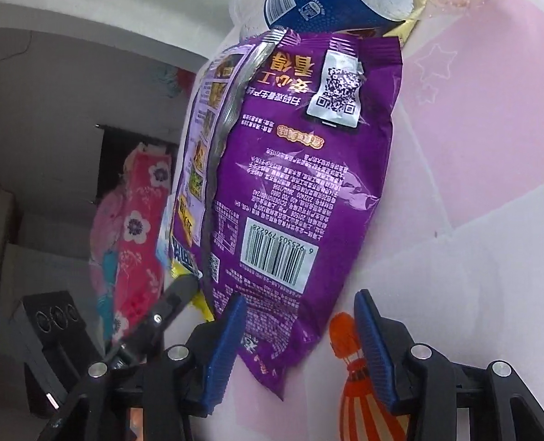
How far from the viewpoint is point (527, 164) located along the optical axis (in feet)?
0.228

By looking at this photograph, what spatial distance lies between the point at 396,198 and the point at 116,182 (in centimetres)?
253.2

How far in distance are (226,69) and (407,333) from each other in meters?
0.139

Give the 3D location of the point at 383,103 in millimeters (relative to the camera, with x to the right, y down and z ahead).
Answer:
(46, -50, 105)

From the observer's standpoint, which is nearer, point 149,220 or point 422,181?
point 422,181

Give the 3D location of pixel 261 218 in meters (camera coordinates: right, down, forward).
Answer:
(-0.005, -0.001, 0.122)

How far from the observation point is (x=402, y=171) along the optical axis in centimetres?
11.7

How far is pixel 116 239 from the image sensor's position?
6.006 feet

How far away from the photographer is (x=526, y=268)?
0.065 metres

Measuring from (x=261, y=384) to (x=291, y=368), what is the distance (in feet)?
0.114

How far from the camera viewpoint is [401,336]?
7.7 centimetres

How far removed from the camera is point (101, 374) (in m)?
0.064

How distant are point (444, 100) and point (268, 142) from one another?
0.083m

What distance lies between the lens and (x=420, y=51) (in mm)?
118

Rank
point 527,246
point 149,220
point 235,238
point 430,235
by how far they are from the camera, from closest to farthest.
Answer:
point 527,246 → point 430,235 → point 235,238 → point 149,220

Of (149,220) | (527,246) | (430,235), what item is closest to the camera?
(527,246)

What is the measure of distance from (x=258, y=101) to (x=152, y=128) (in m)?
2.136

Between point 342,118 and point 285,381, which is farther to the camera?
point 285,381

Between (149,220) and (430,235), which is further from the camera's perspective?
(149,220)

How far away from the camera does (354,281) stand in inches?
4.92

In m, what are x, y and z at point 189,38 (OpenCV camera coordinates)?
(-0.273, -0.574, 0.729)

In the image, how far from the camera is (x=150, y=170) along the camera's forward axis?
6.322 ft

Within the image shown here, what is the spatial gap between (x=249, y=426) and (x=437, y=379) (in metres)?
0.160
